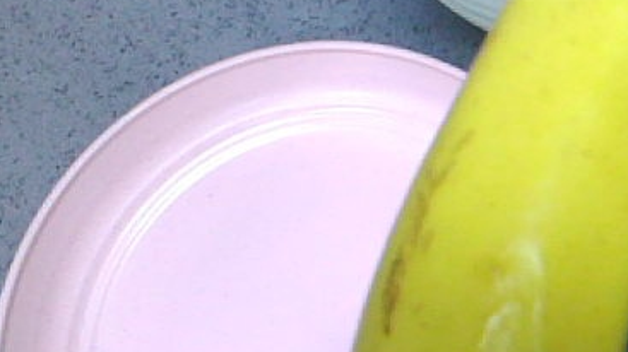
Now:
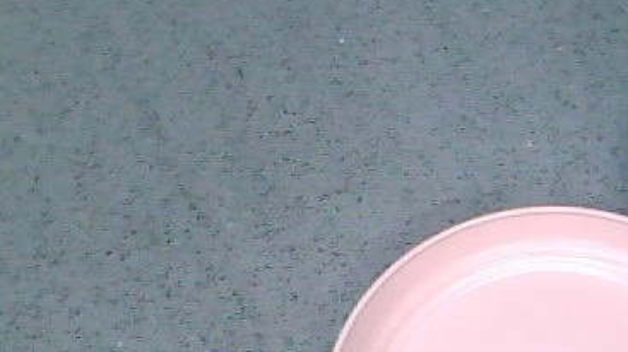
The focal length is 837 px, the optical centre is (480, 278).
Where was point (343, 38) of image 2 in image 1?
out of view
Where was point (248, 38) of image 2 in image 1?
out of view
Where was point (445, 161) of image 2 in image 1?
[98, 32]
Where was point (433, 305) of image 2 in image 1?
[126, 240]
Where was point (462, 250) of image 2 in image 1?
[137, 154]
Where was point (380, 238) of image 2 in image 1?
[39, 167]
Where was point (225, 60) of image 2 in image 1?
out of view
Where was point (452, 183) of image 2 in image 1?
[115, 61]
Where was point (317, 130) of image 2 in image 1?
out of view
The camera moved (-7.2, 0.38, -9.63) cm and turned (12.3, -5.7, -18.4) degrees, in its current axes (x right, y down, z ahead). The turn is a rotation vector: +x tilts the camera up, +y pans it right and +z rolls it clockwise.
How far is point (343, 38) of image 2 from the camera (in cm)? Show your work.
Match in image 1: out of view, so can't triangulate
Depth by eye: about 52.6 cm
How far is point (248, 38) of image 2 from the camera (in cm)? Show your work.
Match in image 1: out of view, so can't triangulate
Depth by eye: about 53.3 cm
